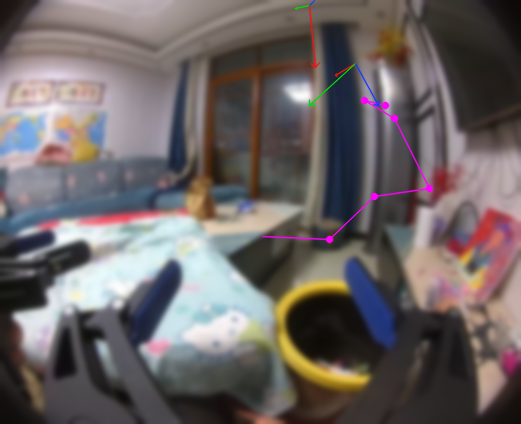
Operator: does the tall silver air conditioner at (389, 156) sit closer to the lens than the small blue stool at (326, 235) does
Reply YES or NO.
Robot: YES
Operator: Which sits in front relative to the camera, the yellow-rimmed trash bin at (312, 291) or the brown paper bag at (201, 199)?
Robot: the yellow-rimmed trash bin
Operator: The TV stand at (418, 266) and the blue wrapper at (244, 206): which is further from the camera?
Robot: the blue wrapper
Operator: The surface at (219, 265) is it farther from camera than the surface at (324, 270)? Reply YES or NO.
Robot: NO
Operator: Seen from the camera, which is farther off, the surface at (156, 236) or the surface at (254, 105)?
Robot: the surface at (254, 105)
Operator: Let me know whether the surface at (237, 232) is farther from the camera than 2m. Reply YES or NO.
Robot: NO
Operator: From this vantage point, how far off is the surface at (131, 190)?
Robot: 2.47m
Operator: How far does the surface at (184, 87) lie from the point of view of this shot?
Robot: 2.61m
